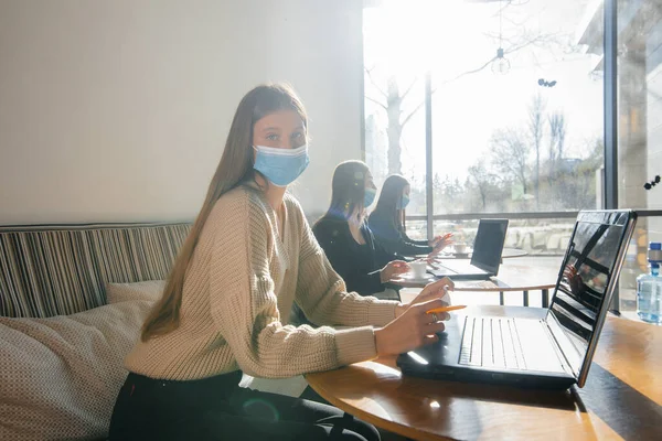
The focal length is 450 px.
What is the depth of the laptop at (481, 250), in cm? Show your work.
Opposite edges: (439, 278), (502, 218)
Actual span ≈ 38.5 cm
Apparent span = √((502 - 439)² + (278 - 218)²) = 87 px
Distance from the camera = focal length × actual span / apparent span = 450 × 38.5 / 87 = 199.1 cm
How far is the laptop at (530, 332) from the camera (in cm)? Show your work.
Opposite edges: (425, 377), (634, 210)
Actual span ≈ 43.9 cm
Apparent span = √((634 - 425)² + (377 - 210)²) = 268 px
Distance from the camera = focal length × actual span / apparent span = 450 × 43.9 / 268 = 73.7 cm
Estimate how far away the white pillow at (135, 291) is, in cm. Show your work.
Opposite edges: (106, 293), (163, 290)
Actual span ≈ 18.0 cm
Apparent span = √((163 - 106)² + (293 - 290)²) = 57 px
Distance from the camera = focal length × actual span / apparent span = 450 × 18.0 / 57 = 142.1 cm
